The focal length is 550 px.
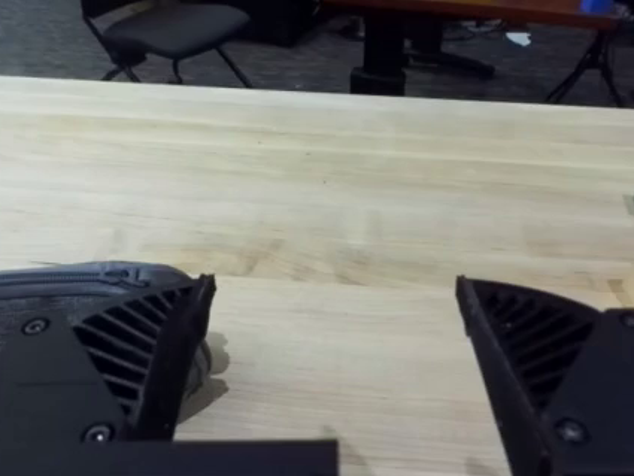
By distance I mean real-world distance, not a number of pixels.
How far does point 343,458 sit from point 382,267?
15.8cm

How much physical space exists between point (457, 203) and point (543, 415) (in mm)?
387

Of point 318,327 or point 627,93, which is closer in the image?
point 318,327

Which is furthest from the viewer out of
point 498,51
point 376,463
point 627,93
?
point 498,51

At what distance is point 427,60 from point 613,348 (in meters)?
2.931

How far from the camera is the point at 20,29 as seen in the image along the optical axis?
10.182 ft

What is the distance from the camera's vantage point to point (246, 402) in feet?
1.083

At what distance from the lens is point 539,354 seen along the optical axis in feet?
0.441

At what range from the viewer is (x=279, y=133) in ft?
1.886

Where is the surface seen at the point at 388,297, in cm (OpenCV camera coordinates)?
(5.2, 4.3, 39.5)

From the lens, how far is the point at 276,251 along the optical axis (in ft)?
1.421

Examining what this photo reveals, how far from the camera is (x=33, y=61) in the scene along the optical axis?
276.4 centimetres

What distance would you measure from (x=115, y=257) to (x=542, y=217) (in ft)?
1.165

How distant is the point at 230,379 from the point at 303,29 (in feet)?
10.433

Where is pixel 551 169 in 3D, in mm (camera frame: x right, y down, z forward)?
(228, -67, 526)

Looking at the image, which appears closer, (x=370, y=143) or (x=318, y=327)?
(x=318, y=327)

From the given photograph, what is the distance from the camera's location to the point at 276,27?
3.021 m

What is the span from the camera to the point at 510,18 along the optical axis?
1376 millimetres

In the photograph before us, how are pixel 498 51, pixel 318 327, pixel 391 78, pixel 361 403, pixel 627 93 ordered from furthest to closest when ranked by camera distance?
pixel 498 51, pixel 627 93, pixel 391 78, pixel 318 327, pixel 361 403

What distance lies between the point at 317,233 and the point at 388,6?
1158 millimetres

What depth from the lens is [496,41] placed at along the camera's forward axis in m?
3.191

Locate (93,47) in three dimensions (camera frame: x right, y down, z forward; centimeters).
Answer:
(-119.1, -101.9, 293.3)

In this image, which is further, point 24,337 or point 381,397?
point 381,397
